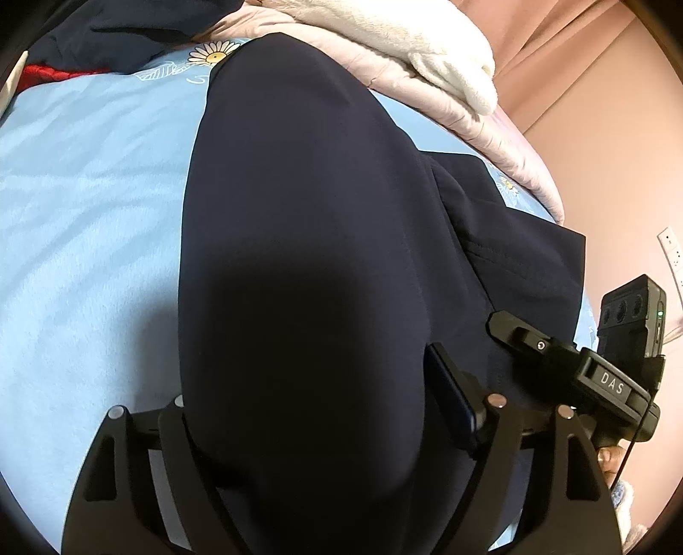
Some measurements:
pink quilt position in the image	x=491, y=124
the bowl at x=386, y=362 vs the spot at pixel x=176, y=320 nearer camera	Not in view.
